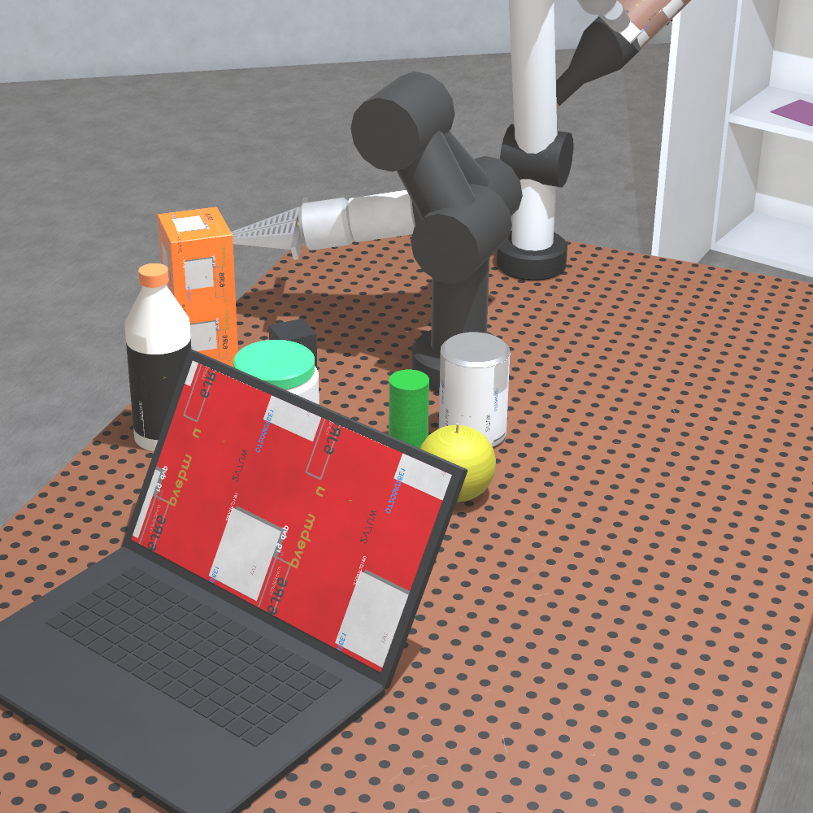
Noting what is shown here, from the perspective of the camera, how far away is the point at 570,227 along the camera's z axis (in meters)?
3.798

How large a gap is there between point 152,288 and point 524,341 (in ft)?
1.649

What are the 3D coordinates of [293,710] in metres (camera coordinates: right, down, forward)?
(-0.097, 0.261, 1.486)

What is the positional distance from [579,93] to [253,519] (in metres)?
3.080

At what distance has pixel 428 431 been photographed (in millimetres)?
1860

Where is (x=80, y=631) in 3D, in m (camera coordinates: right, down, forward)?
(-0.297, 0.205, 1.577)

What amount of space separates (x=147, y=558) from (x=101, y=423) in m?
1.440

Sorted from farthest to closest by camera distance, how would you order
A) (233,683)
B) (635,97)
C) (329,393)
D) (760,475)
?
(635,97) > (329,393) > (760,475) > (233,683)

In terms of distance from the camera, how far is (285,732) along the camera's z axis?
1.465m

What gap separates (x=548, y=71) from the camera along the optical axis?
6.763 feet

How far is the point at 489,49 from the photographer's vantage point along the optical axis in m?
4.740

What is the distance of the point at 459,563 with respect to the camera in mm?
1692

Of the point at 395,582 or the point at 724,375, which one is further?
the point at 724,375

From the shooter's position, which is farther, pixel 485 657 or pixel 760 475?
pixel 760 475

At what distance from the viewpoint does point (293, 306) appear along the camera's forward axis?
2.149 m

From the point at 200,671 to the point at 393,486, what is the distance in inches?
9.29

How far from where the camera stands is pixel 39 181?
398.3 centimetres
